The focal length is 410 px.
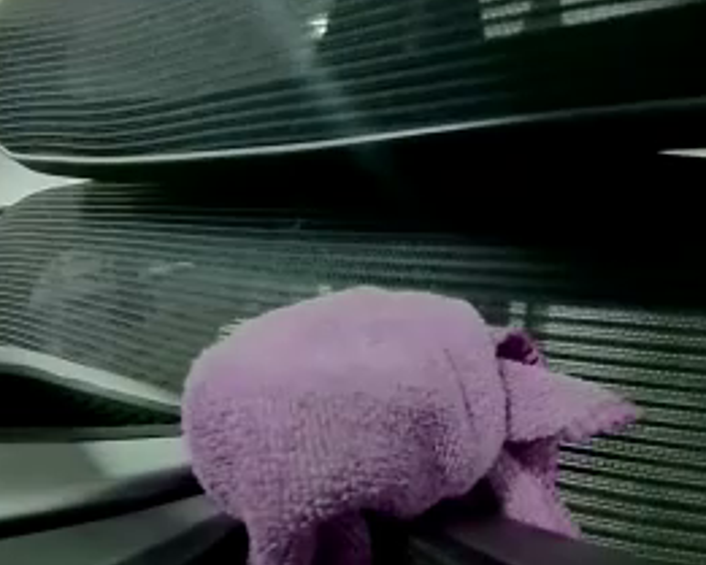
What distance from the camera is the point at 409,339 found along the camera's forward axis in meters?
0.092

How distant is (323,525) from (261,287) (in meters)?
0.094

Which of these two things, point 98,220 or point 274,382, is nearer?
point 274,382

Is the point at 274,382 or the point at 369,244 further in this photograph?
the point at 369,244

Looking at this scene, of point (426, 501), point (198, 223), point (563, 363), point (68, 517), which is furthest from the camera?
point (198, 223)

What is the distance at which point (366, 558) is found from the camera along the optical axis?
0.264 ft

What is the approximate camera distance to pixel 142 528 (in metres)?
0.070

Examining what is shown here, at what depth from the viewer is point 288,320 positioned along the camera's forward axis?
9.7 cm

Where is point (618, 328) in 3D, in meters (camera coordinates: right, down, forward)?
(0.078, 0.013, 0.108)

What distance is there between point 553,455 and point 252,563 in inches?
3.05

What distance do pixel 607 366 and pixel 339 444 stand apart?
0.084 m

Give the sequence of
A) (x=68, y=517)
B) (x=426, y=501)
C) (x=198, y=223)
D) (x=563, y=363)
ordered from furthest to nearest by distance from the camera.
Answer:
1. (x=198, y=223)
2. (x=563, y=363)
3. (x=426, y=501)
4. (x=68, y=517)

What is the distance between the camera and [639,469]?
10.2 centimetres

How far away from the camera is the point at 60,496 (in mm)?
58

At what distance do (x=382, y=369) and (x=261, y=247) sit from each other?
0.087 metres

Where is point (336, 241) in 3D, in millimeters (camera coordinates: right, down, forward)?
(-6, -14, 142)

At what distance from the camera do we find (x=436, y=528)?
79mm

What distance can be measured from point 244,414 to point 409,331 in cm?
4.1

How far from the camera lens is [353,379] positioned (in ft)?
0.267

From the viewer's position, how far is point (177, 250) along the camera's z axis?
0.549 feet

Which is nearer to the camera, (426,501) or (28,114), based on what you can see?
(426,501)

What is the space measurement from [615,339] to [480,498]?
0.200ft

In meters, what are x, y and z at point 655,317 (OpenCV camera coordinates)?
(0.088, 0.010, 0.104)
